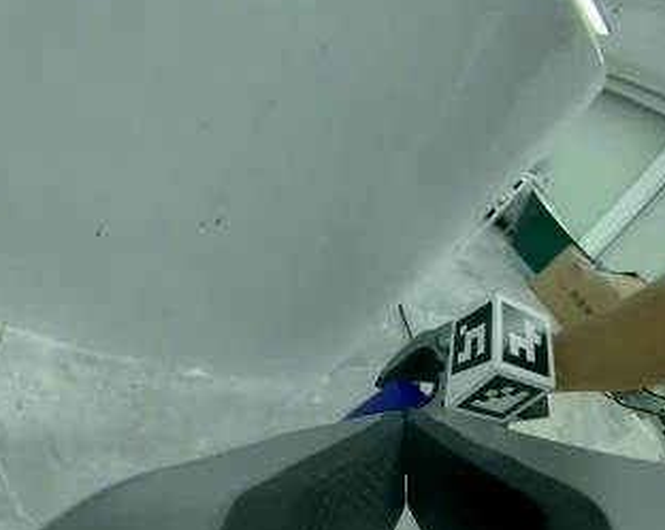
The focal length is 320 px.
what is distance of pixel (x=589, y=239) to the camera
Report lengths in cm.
Roughly 306.1cm.
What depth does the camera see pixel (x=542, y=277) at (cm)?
The camera is 222.3cm from pixel (x=542, y=277).
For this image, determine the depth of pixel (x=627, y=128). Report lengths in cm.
Around 284.9cm.
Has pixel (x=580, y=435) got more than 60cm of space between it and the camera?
yep
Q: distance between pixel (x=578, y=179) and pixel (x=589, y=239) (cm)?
~90.5cm
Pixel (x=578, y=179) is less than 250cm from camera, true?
nope
